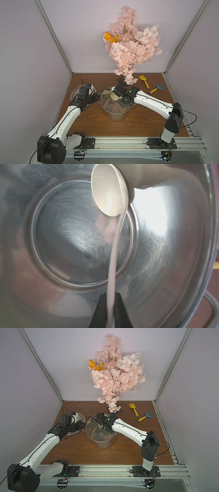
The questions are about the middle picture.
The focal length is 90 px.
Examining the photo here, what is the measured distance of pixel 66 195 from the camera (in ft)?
0.49

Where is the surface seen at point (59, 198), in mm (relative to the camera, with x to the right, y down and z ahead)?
(-82, -73, 147)

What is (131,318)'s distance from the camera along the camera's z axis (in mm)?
137

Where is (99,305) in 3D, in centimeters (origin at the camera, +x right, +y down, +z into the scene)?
(-0.8, 4.5, 7.4)

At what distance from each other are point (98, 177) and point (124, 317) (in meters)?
0.15

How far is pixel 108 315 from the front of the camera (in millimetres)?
71

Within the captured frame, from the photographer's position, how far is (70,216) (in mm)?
153

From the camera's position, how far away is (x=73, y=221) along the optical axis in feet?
0.51

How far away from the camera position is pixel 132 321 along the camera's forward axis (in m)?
0.13

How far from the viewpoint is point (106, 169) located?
0.11m

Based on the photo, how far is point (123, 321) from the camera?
0.197ft

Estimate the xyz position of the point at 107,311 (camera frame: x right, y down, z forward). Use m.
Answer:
(-0.002, 0.048, 0.072)

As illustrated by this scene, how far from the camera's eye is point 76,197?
5.94 inches
